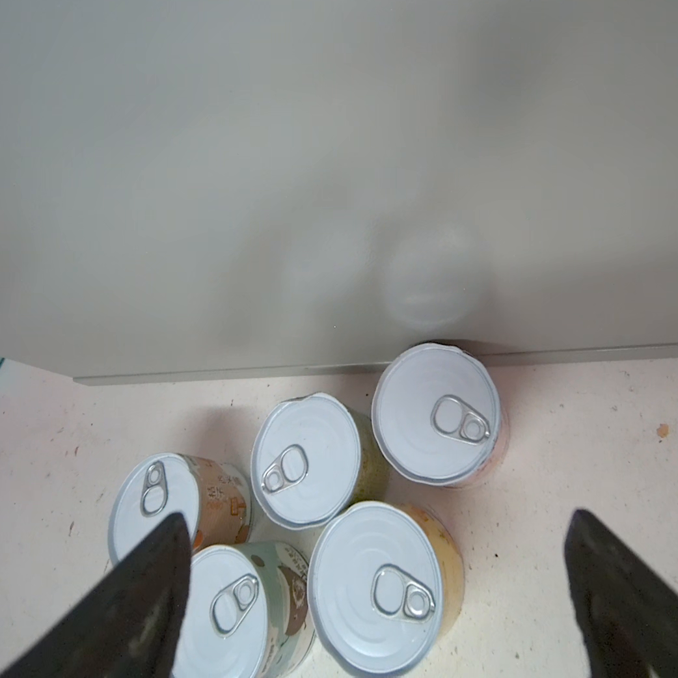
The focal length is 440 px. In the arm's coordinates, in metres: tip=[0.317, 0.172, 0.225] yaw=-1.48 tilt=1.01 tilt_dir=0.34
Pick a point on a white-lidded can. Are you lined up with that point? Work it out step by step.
White-lidded can: at (441, 427)
Where the gripper would land if lowered vertically: (491, 537)
Gap right in the picture ≈ -0.012 m
Gap up in the picture ≈ 0.052 m
Picture right, in the arm's axes = (cos(yaw), sin(yaw)) = (cos(-1.48), sin(-1.48)) = (0.091, -0.996)
Picture up, in the arm's axes = (-sin(yaw), cos(yaw)) = (0.996, 0.091)
Move = gap right × picture right + gap up × picture up = -0.012 × (0.091, -0.996) + 0.052 × (0.996, 0.091) = (0.051, 0.017) m
Target = tip + move = (0.317, 0.172) + (0.051, 0.017) = (0.368, 0.189) m
Length of the move = √(0.051² + 0.017²) = 0.054 m
Lined up (within 0.02 m)? 0.054 ≥ 0.02, so no
